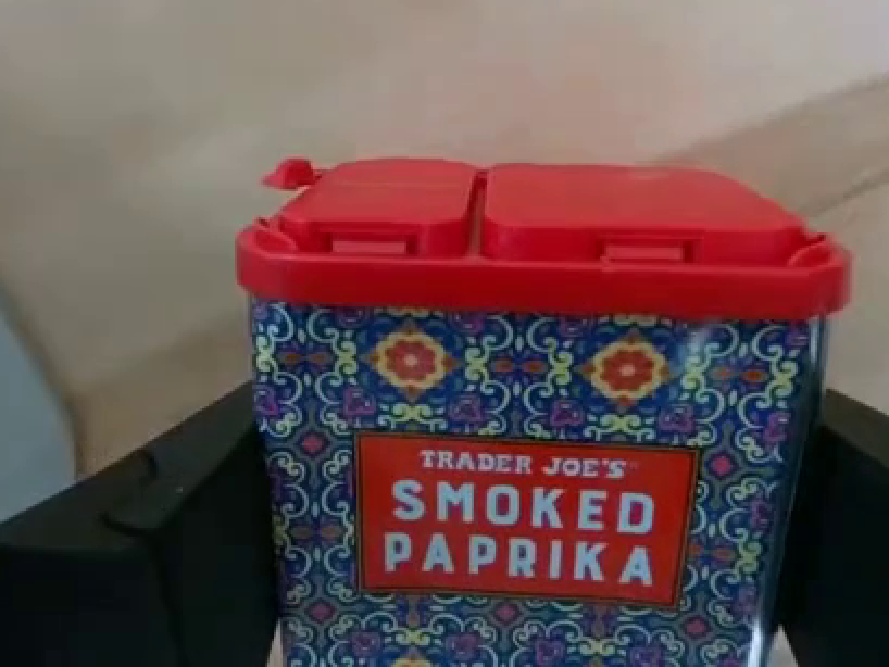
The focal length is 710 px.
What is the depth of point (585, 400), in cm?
7.2
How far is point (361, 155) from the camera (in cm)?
12.1
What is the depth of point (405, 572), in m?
0.079
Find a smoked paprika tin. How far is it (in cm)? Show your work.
Position in the image: (540, 426)
Edge pixels: (255, 412), (816, 412)
Span in the image = 816 - 255 = 561 px
Real span ≈ 5.8 cm
Depth = focal length · real span / span in the image = 710 · 5.8 / 561 = 7.3 cm
